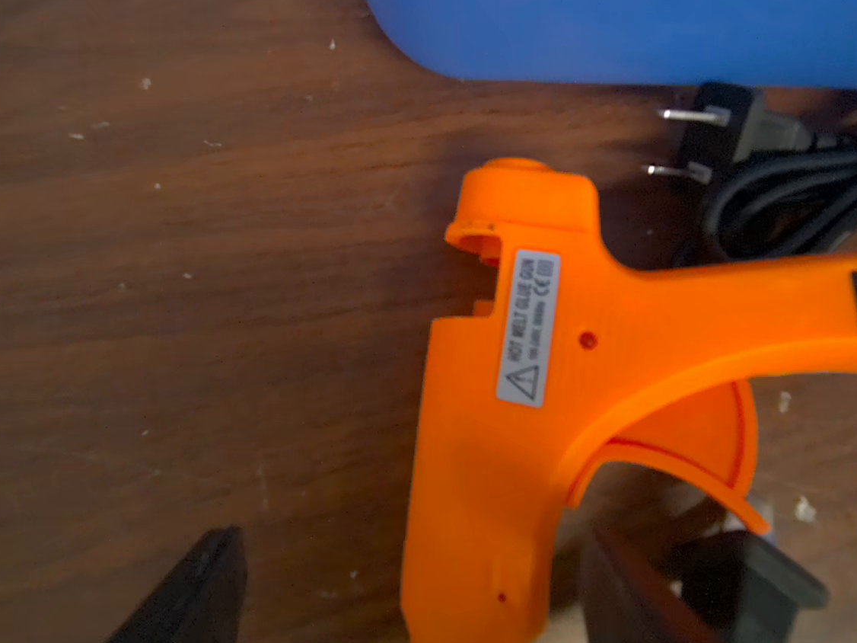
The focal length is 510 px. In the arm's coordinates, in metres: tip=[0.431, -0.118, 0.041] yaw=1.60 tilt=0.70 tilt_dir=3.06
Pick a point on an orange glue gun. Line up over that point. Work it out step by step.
Orange glue gun: pixel (597, 369)
Where the gripper would land: (395, 507)
Gap right in the image: about 0.035 m
Gap up in the image: about 0.028 m
Image right, in the arm's axes = (cos(yaw), sin(yaw)) = (cos(1.60), sin(1.60)) = (-0.029, 1.000)
Image up, in the arm's axes = (-sin(yaw), cos(yaw)) = (-1.000, -0.029)
Move = gap right * image right + gap up * image up = 0.035 * (-0.029, 1.000) + 0.028 * (-1.000, -0.029) = (-0.029, 0.034) m
Goal = tip + move = (0.431, -0.118) + (-0.029, 0.034) = (0.402, -0.084) m
Length of the move = sqrt((-0.029)^2 + 0.034^2) = 0.045 m
Lined up before the move (within 0.02 m)? 0.045 >= 0.02, so no
